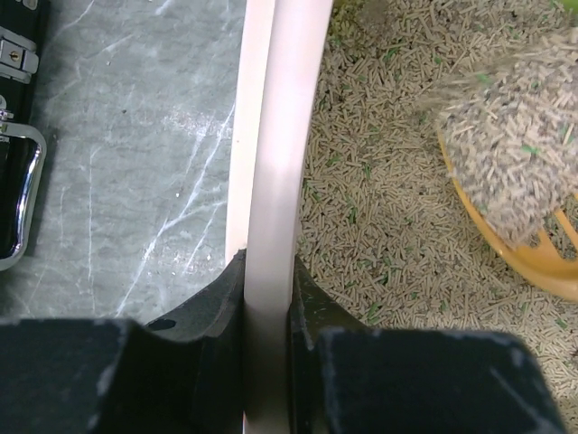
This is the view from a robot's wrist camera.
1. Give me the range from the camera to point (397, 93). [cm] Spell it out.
Twenty-one centimetres.
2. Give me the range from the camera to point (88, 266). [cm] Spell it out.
Twenty-six centimetres.
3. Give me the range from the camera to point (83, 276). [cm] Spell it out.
Twenty-seven centimetres.
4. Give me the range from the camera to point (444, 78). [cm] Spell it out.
Twenty-one centimetres.
